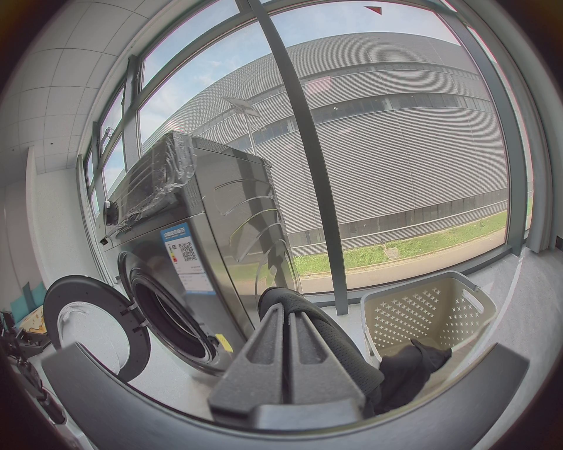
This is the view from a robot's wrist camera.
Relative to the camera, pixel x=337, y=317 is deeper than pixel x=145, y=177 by 22.6 inches.
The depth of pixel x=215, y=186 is 9.1 inches.
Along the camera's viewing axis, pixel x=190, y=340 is 16.2 inches out.
